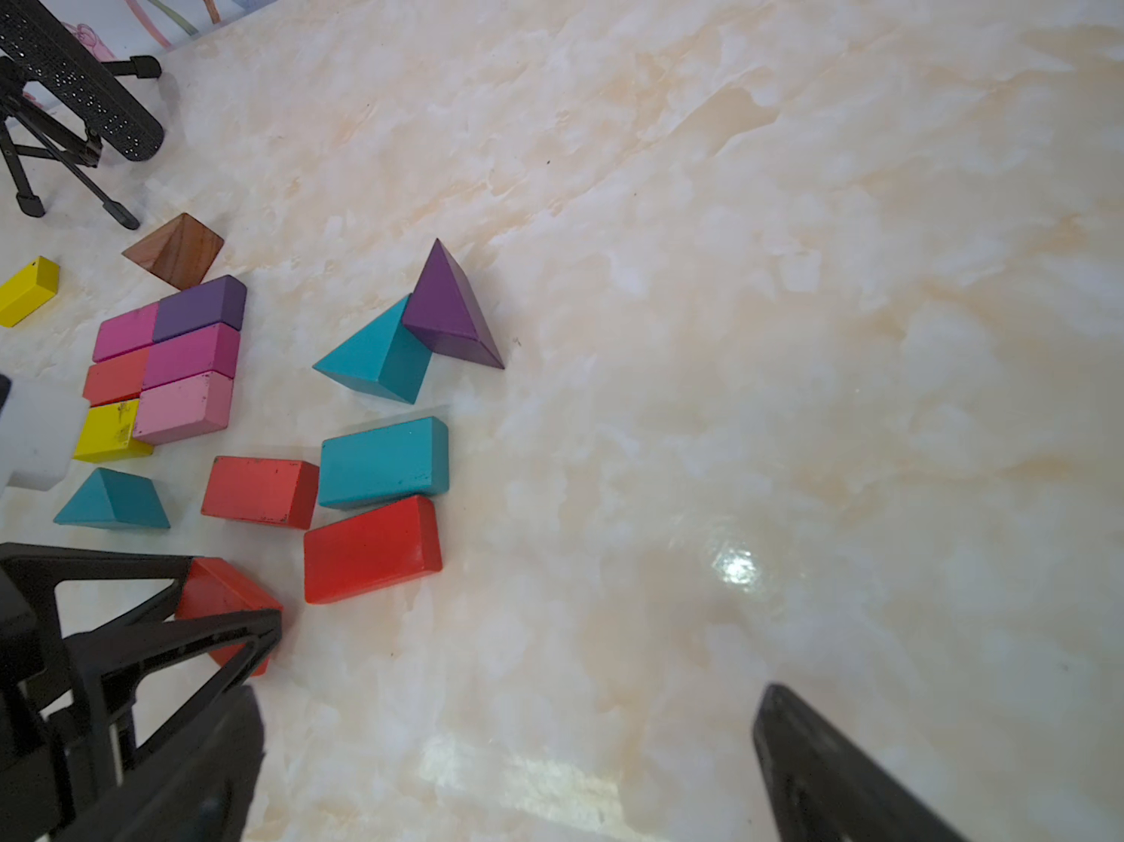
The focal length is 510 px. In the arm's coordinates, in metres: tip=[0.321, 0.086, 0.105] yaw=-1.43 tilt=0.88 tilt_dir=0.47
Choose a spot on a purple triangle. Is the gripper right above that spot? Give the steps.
Purple triangle: at (445, 321)
Going straight down, the gripper lands at: (610, 682)
Gap right in the image ≈ -0.055 m
Gap up in the image ≈ 0.131 m
Image right, in the arm's axes = (cos(yaw), sin(yaw)) = (cos(-1.43), sin(-1.43)) = (0.140, -0.990)
Image up, in the arm's axes = (-sin(yaw), cos(yaw)) = (0.990, 0.140)
Move = gap right · image right + gap up · image up = -0.055 · (0.140, -0.990) + 0.131 · (0.990, 0.140) = (0.122, 0.073) m
New position = tip + move = (0.321, 0.086) + (0.122, 0.073) = (0.443, 0.159) m
Length of the move = √(0.122² + 0.073²) = 0.142 m
Lined up (within 0.02 m)? 0.142 ≥ 0.02, so no
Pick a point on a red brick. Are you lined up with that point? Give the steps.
Red brick: at (375, 550)
Going straight down, the gripper lands at: (610, 682)
Gap right in the image ≈ -0.093 m
Gap up in the image ≈ 0.045 m
Image right, in the arm's axes = (cos(yaw), sin(yaw)) = (cos(-1.43), sin(-1.43)) = (0.140, -0.990)
Image up, in the arm's axes = (-sin(yaw), cos(yaw)) = (0.990, 0.140)
Move = gap right · image right + gap up · image up = -0.093 · (0.140, -0.990) + 0.045 · (0.990, 0.140) = (0.032, 0.098) m
New position = tip + move = (0.321, 0.086) + (0.032, 0.098) = (0.353, 0.184) m
Length of the move = √(0.032² + 0.098²) = 0.103 m
Lined up (within 0.02 m)? 0.103 ≥ 0.02, so no
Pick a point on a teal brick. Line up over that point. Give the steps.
Teal brick: at (390, 462)
Going straight down, the gripper lands at: (610, 682)
Gap right in the image ≈ -0.088 m
Gap up in the image ≈ 0.080 m
Image right, in the arm's axes = (cos(yaw), sin(yaw)) = (cos(-1.43), sin(-1.43)) = (0.140, -0.990)
Image up, in the arm's axes = (-sin(yaw), cos(yaw)) = (0.990, 0.140)
Move = gap right · image right + gap up · image up = -0.088 · (0.140, -0.990) + 0.080 · (0.990, 0.140) = (0.067, 0.098) m
New position = tip + move = (0.321, 0.086) + (0.067, 0.098) = (0.388, 0.184) m
Length of the move = √(0.067² + 0.098²) = 0.119 m
Lined up to begin with (within 0.02 m)? 0.119 ≥ 0.02, so no
